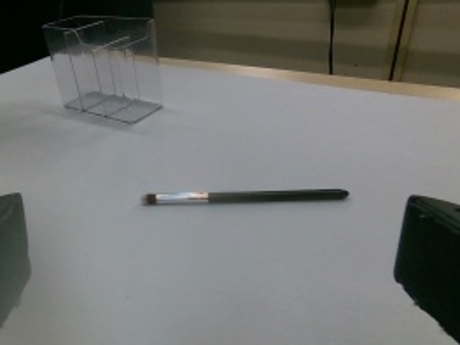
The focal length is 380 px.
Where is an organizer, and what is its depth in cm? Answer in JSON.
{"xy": [104, 69], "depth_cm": 40.4}
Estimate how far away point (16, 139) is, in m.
0.423
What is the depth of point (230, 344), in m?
0.190
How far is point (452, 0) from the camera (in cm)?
120.4
